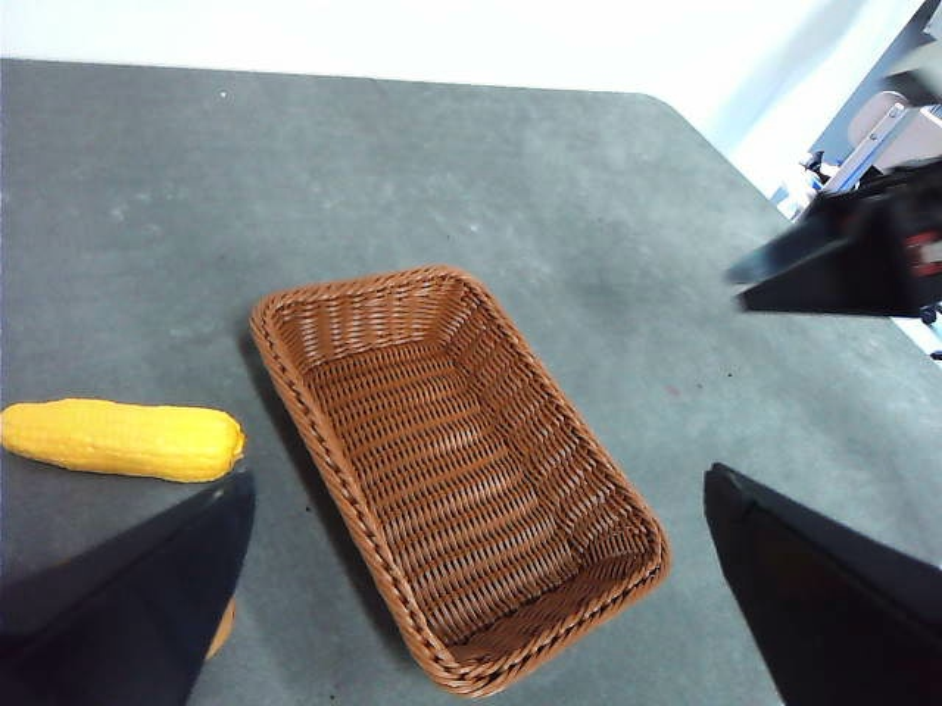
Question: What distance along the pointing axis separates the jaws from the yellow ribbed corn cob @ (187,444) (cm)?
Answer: about 24.4 centimetres

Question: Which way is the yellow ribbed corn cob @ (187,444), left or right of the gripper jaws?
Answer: left

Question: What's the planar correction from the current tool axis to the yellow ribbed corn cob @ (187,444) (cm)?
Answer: left by 17.7 centimetres, then down by 12.1 centimetres

